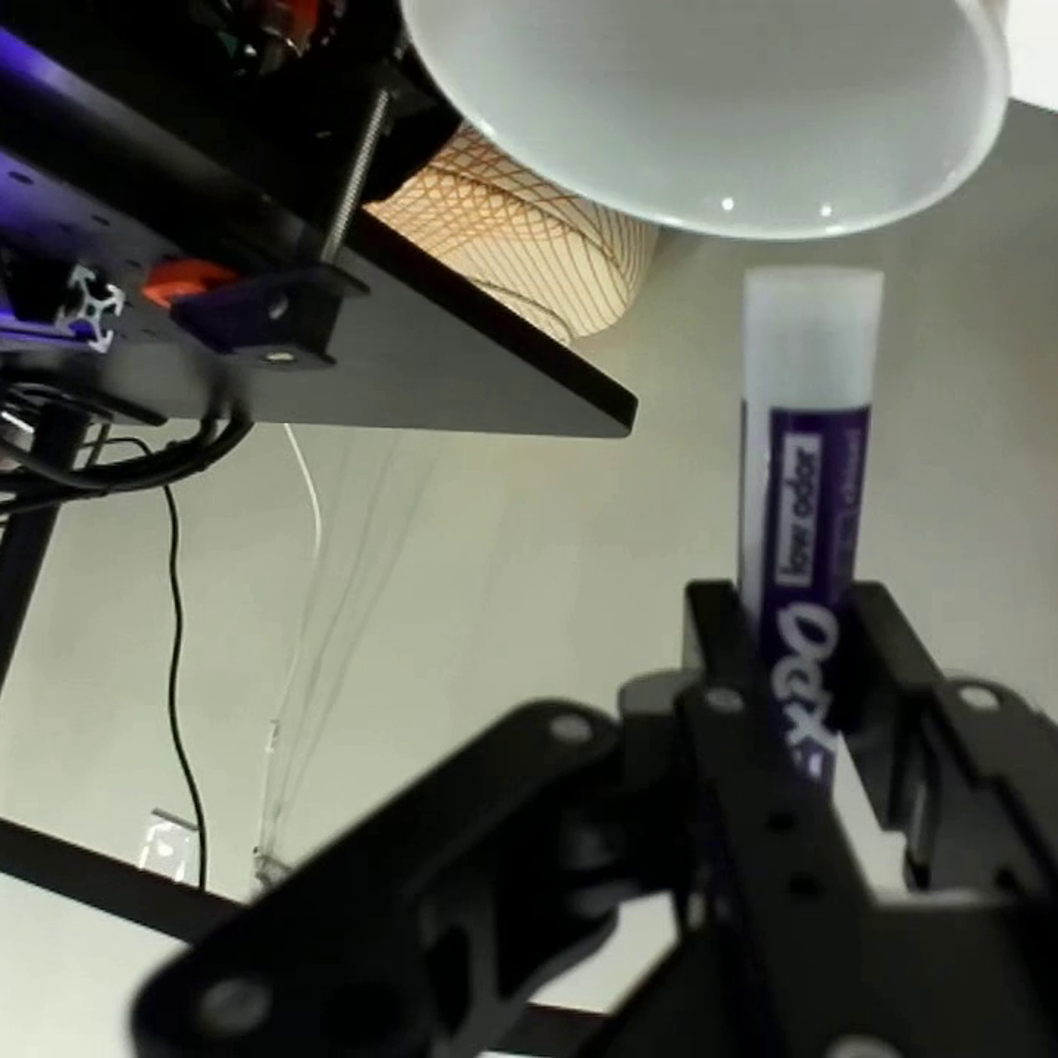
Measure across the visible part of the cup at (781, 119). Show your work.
Physical span: about 8.8 cm
Edge pixels: (469, 119), (1001, 119)
Apparent span = 1001 - 469 = 532 px
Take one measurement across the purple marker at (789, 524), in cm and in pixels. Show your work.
Physical span: about 1.6 cm
Edge pixels: (741, 522), (857, 529)
Apparent span = sqrt((857 - 741)^2 + (529 - 522)^2) = 116 px
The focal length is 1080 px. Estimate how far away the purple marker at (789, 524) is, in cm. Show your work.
Depth = focal length * physical span / apparent span = 1080 * 1.6 / 116 = 14.9 cm
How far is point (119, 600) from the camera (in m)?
1.838
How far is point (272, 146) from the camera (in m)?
0.326
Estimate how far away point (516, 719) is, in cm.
12.3
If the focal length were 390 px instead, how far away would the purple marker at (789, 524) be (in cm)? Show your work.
Depth = focal length * physical span / apparent span = 390 * 1.6 / 116 = 5.4 cm
